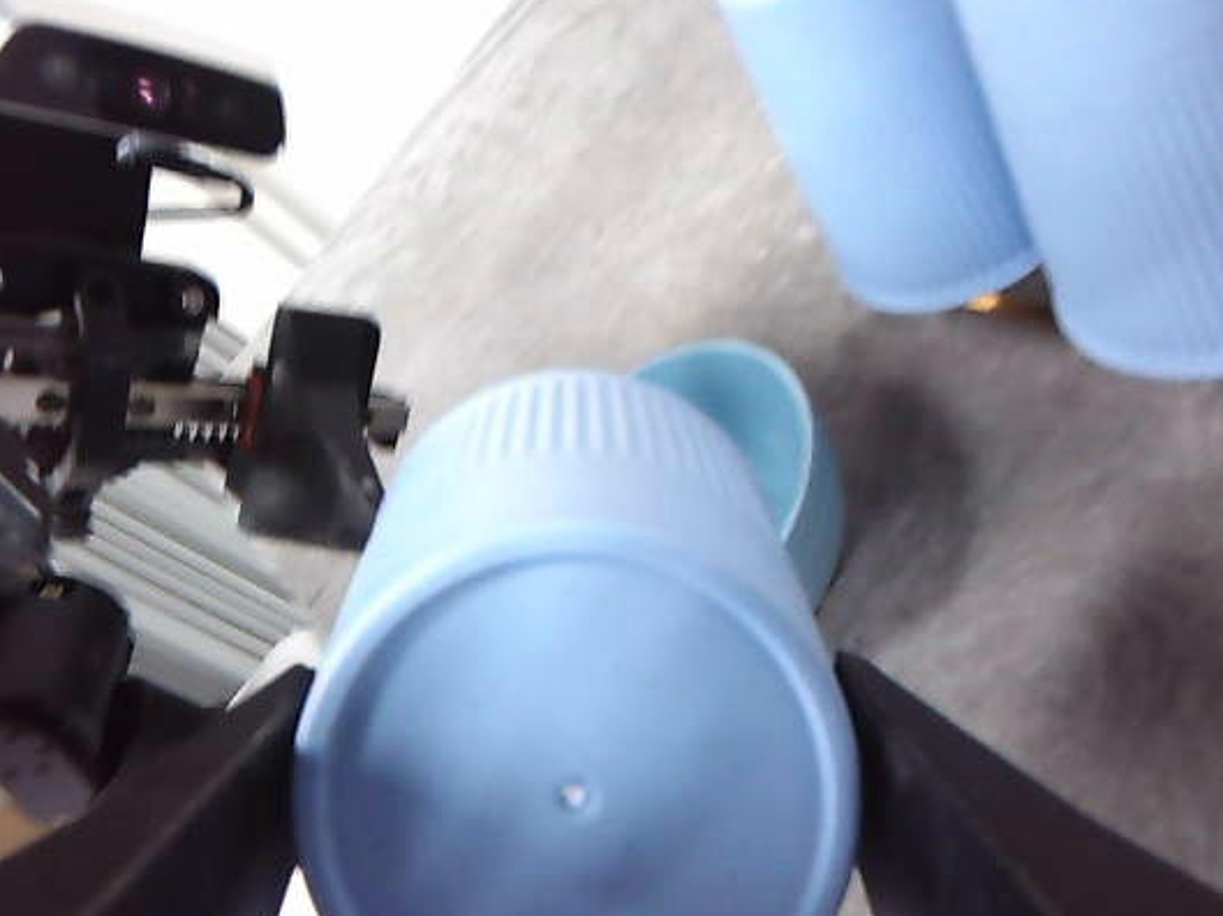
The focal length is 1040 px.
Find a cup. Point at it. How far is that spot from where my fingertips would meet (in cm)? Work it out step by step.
Where the fingertips would meet: pixel (579, 696), depth ≈ 12.3 cm
Cup: pixel (576, 748), depth ≈ 10.1 cm
Ahead = object depth − fingertip depth = 10.1 − 12.3 = -2.2 cm
Right of the fingertips ≈ 0.0 cm
Down from the fingertips ≈ 0.0 cm
Distance = √(ahead² + right² + down²) = √((-2.2)² + 0.0² + 0.0²) = 2.2 cm
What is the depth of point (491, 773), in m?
0.101
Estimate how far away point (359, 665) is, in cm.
9.9
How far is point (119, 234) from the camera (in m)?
0.267
